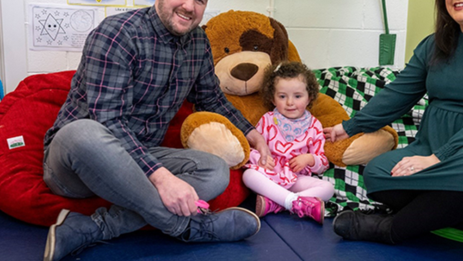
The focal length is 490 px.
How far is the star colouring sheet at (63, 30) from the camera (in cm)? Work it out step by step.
Edges: (29, 19), (98, 22)
Physical span ≈ 28.5 cm
Apparent span = √((98 − 29)² + (22 − 19)²) = 69 px
Depth = focal length × physical span / apparent span = 490 × 28.5 / 69 = 202.4 cm
